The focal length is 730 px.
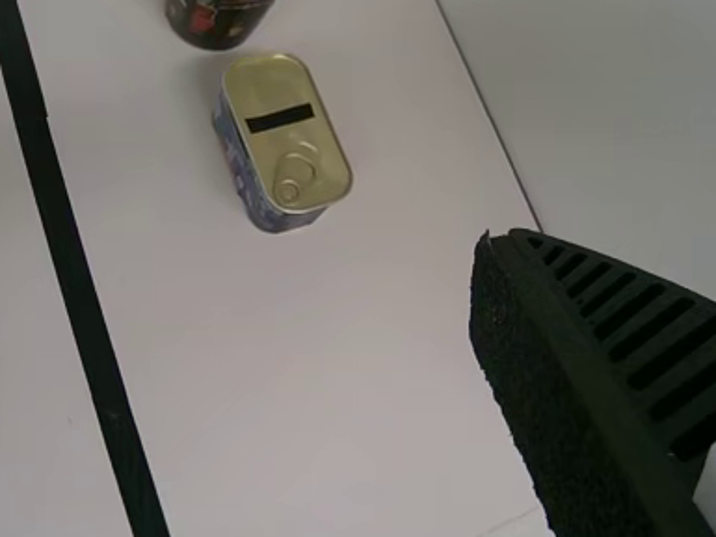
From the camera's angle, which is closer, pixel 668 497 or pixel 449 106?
pixel 668 497

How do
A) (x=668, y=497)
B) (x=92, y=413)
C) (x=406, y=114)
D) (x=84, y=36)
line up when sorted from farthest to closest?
(x=406, y=114), (x=84, y=36), (x=92, y=413), (x=668, y=497)

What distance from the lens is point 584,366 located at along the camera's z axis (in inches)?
3.33

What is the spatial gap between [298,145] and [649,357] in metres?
0.353

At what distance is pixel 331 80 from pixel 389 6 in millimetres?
87

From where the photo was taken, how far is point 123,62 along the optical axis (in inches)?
17.41

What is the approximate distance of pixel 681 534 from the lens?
66mm

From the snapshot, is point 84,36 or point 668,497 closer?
point 668,497

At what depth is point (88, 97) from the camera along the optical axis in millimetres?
427

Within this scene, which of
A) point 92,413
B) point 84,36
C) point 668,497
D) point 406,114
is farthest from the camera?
point 406,114

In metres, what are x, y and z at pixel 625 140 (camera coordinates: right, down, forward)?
(0.159, -0.078, 0.451)

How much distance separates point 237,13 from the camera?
1.407 feet

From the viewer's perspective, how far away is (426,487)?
1.452 feet

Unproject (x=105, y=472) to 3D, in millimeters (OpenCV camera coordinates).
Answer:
(-131, 106, 376)

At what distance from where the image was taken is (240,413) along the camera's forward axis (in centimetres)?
41.2

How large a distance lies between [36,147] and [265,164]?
136 mm

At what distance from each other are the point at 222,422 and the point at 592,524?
346mm

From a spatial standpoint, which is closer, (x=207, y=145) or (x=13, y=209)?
(x=13, y=209)

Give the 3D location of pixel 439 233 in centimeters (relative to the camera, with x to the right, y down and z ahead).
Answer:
(5.3, -2.4, 49.5)

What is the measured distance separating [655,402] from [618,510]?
0.042 feet

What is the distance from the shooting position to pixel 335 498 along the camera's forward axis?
42.0cm

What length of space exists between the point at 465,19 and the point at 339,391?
290 mm

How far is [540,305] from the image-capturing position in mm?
96
